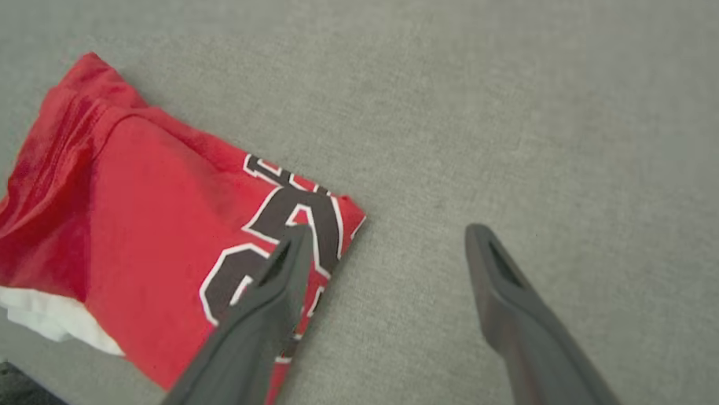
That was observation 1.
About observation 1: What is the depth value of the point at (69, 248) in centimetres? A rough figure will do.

23

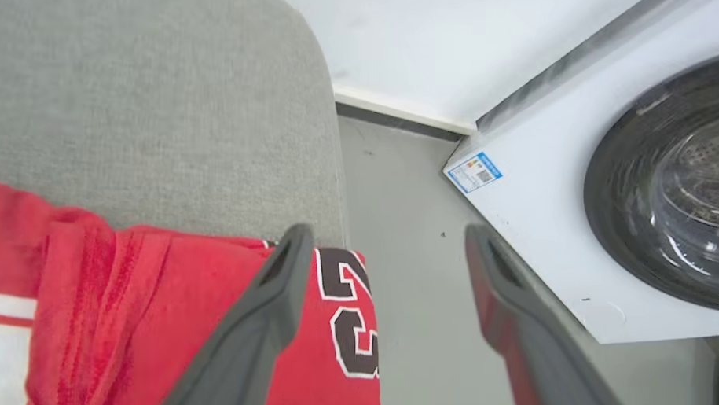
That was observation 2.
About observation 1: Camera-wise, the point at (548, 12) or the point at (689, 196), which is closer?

point at (689, 196)

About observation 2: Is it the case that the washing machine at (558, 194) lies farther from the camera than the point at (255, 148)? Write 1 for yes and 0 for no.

1

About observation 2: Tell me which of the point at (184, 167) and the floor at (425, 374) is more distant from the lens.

floor at (425, 374)

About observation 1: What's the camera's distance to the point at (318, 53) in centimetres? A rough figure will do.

28

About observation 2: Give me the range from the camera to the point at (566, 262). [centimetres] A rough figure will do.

85

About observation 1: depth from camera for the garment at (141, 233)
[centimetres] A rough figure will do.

22

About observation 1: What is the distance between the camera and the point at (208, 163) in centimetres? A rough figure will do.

24

